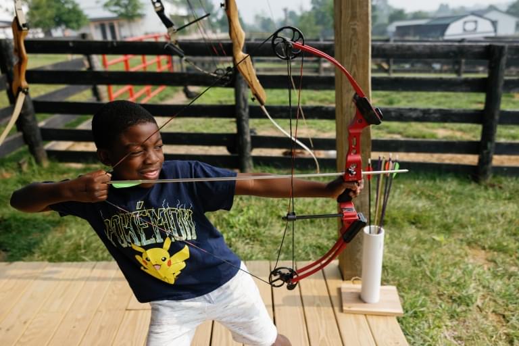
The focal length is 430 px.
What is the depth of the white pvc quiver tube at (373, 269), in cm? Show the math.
Edge pixels: (374, 225), (369, 303)
True span ≈ 39.2 cm
Span in the image = sqrt((374 - 369)^2 + (303 - 225)^2) = 78 px
Distance from the camera = focal length * true span / span in the image = 430 * 39.2 / 78 = 216.1 cm
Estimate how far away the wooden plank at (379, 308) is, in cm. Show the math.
Edge pixels: (340, 298), (400, 301)
True span ≈ 30.5 cm
Span in the image = sqrt((400 - 340)^2 + (301 - 298)^2) = 60 px
Distance from the camera = focal length * true span / span in the image = 430 * 30.5 / 60 = 218.6 cm
